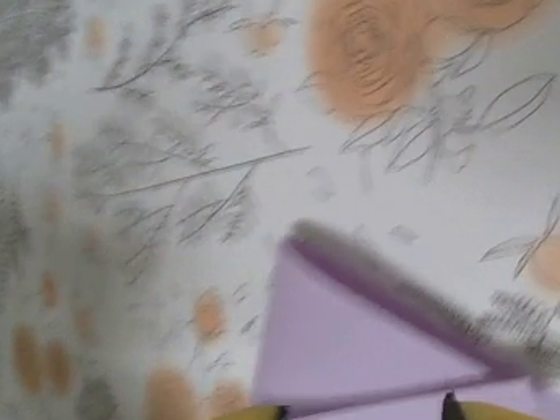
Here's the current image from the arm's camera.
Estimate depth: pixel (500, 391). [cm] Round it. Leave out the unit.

15

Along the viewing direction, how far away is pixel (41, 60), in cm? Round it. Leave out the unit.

32

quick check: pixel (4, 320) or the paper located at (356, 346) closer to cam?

paper located at (356, 346)

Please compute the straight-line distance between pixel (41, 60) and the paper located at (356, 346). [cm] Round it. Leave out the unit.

23

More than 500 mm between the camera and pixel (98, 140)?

No

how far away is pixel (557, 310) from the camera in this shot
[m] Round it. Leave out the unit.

0.14

